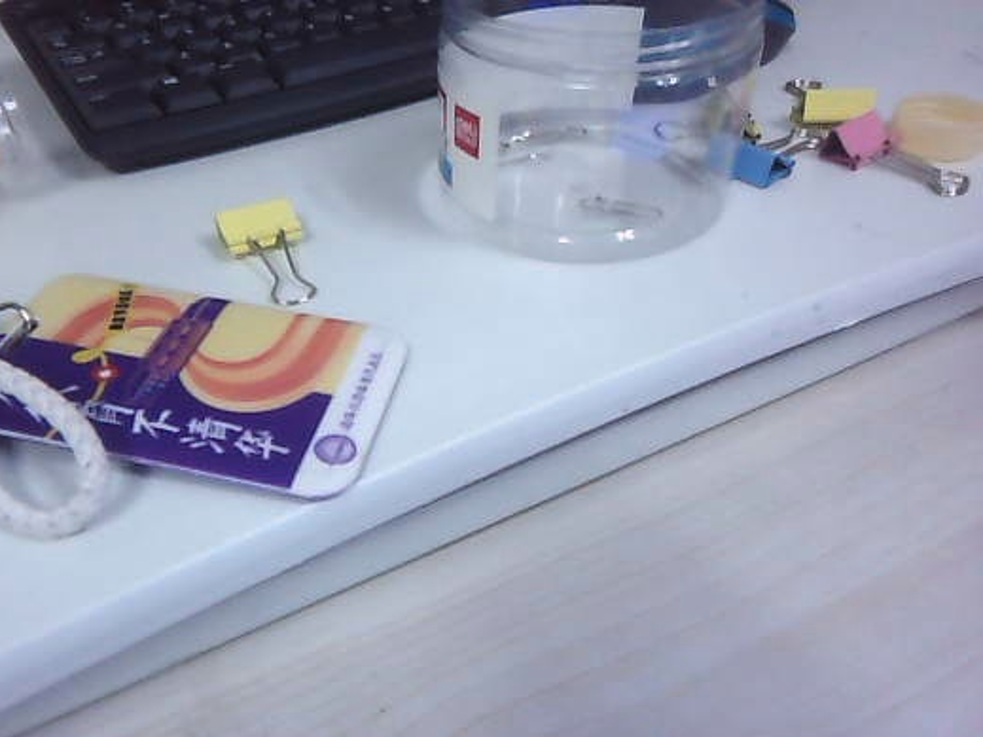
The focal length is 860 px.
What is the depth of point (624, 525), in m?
0.270
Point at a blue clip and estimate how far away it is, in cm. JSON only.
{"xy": [758, 165], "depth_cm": 30.1}
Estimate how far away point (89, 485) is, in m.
0.193
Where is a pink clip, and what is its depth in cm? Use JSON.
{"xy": [858, 141], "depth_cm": 31.0}
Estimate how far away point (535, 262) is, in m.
0.275
